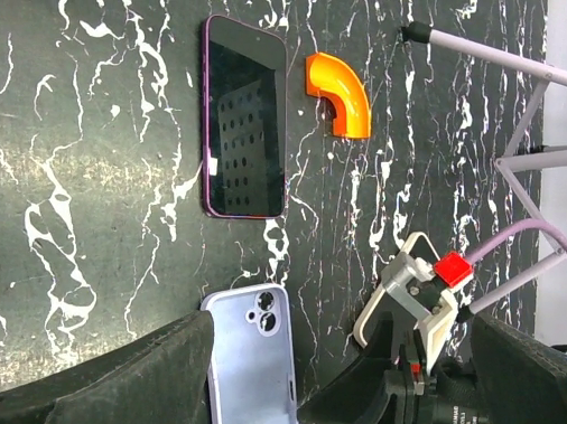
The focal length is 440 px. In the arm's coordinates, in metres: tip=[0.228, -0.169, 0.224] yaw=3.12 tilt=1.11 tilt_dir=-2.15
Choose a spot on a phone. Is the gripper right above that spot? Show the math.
Phone: pixel (244, 58)
Going straight down, the gripper lands at: (119, 292)
Gap right in the image ≈ 0.083 m
Gap up in the image ≈ 0.178 m
Image right, in the arm's axes = (cos(yaw), sin(yaw)) = (cos(3.12), sin(3.12)) = (-1.000, 0.022)
Image up, in the arm's axes = (-sin(yaw), cos(yaw)) = (-0.022, -1.000)
Move = gap right × image right + gap up × image up = 0.083 × (-1.000, 0.022) + 0.178 × (-0.022, -1.000) = (-0.087, -0.176) m
Goal = tip + move = (0.228, -0.169) + (-0.087, -0.176) = (0.141, -0.345) m
Distance to move = √((-0.087)² + (-0.176)²) = 0.196 m
Lined up (within 0.02 m)? 0.196 ≥ 0.02, so no
